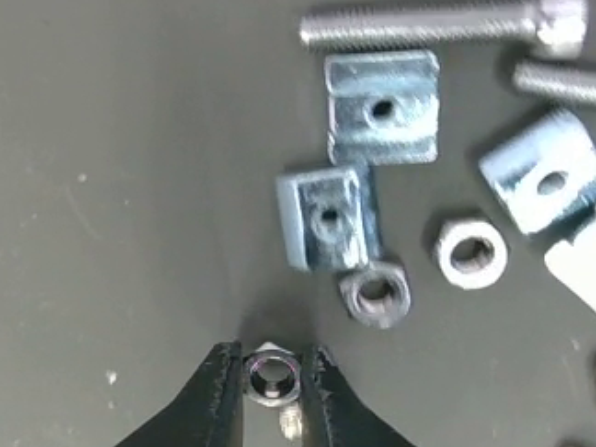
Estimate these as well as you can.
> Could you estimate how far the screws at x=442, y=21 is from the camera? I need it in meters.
0.129 m.
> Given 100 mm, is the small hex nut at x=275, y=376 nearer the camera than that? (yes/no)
No.
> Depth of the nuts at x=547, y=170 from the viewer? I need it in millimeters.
136 mm.
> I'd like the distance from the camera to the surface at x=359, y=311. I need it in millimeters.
148 mm.
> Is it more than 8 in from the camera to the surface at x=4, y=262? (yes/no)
No.
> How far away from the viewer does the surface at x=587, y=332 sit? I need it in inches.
5.9 in.
